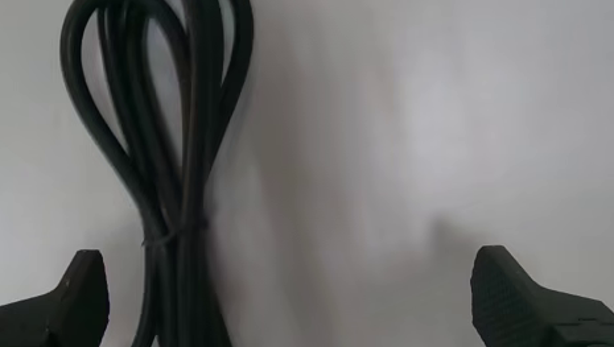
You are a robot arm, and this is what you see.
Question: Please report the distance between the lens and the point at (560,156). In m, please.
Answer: I'd estimate 0.514 metres.

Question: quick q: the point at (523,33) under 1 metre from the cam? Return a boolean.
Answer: True

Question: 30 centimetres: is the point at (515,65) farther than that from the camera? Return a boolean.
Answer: True

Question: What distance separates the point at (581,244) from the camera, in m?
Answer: That's 0.519 metres.

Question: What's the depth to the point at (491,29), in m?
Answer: Around 0.506 metres.

